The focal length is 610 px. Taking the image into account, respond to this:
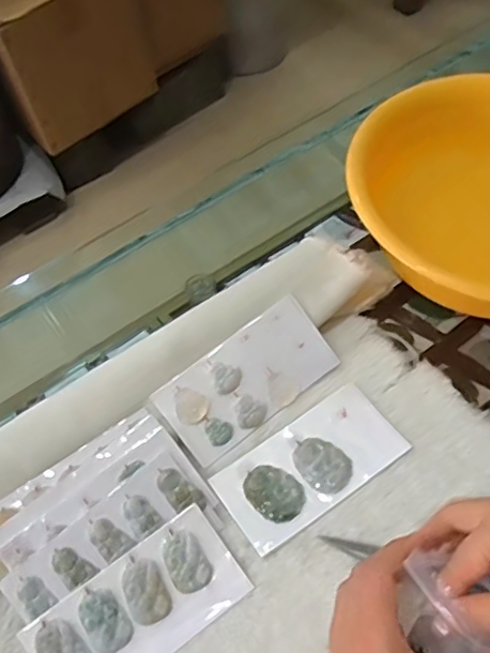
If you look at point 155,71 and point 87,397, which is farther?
point 155,71

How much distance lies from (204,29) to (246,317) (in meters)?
1.59

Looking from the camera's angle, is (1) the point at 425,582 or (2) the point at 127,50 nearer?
(1) the point at 425,582

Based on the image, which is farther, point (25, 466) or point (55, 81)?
point (55, 81)

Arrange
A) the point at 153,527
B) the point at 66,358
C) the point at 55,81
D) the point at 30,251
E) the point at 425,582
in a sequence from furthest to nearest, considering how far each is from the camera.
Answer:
1. the point at 30,251
2. the point at 55,81
3. the point at 66,358
4. the point at 153,527
5. the point at 425,582

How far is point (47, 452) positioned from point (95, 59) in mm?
1421

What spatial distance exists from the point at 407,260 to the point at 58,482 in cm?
34.3

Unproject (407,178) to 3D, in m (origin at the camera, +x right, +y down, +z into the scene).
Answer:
(0.150, -0.136, 0.577)

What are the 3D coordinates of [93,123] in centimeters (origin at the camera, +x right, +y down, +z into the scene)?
(-43.8, -58.3, 178.0)

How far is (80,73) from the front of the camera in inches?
64.56

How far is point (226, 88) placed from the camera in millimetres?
2100

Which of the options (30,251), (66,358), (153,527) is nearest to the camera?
(153,527)

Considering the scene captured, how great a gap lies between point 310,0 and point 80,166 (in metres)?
1.09

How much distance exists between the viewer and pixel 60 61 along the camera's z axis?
158.5 centimetres

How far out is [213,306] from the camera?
55.5cm

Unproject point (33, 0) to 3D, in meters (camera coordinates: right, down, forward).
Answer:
(-0.504, -0.773, 1.477)

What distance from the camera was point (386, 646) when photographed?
0.33 meters

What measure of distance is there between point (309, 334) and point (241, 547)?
0.19 metres

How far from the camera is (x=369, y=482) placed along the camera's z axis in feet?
1.63

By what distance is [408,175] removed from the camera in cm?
57.9

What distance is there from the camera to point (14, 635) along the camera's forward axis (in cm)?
42.8

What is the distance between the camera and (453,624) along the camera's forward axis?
0.33 meters

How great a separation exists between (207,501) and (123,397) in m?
0.11
